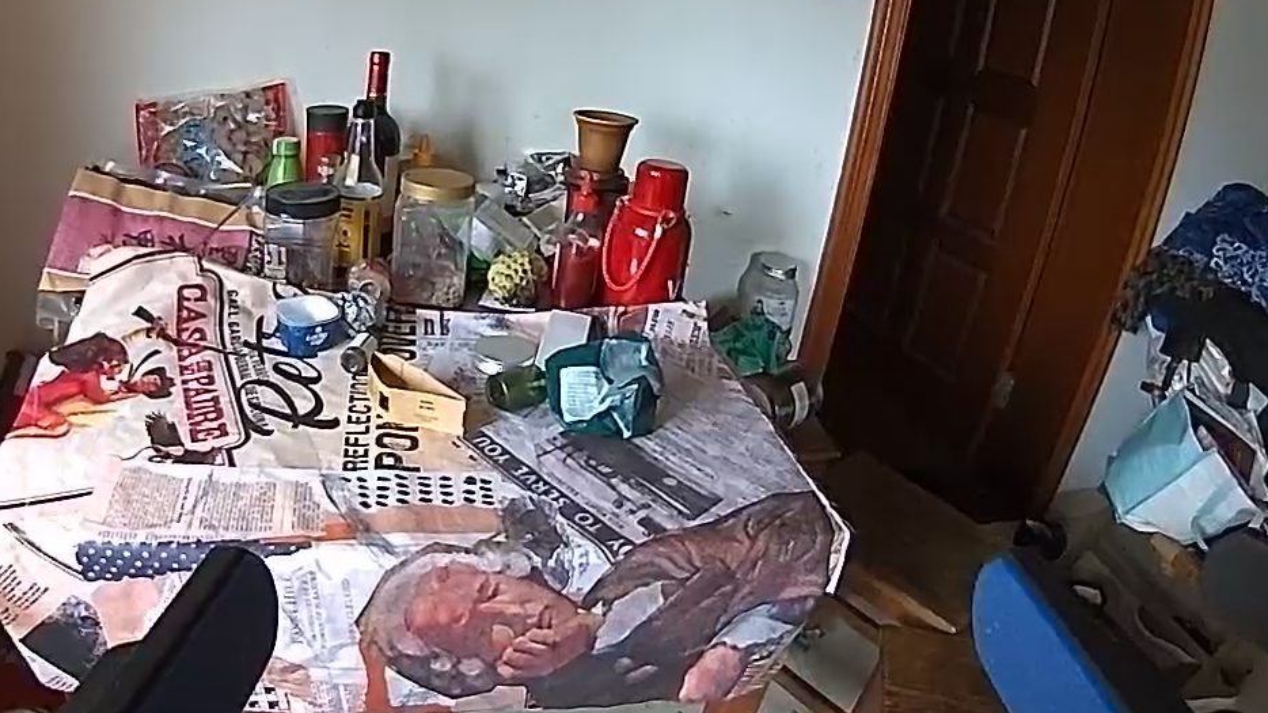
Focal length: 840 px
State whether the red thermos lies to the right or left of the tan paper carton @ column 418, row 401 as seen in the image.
Right.
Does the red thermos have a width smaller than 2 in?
No.
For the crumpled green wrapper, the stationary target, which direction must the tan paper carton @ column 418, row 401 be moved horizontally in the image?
Right.
